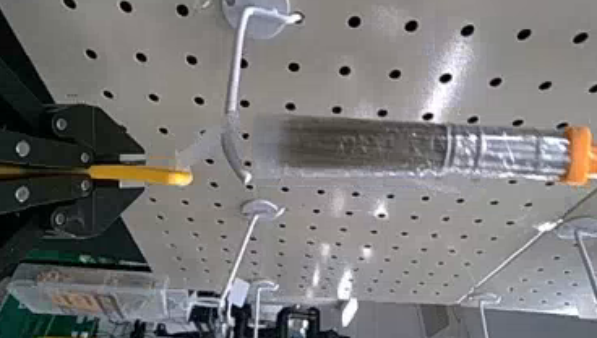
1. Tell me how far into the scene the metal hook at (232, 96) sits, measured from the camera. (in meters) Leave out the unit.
0.132
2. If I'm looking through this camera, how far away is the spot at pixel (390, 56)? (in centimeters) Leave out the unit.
19.3
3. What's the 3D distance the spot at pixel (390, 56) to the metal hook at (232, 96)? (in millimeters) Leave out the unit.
102
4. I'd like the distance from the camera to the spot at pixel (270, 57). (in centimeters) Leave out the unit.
19.5
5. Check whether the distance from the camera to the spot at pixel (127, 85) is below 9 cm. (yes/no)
No.
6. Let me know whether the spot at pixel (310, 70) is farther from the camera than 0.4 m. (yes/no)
No.
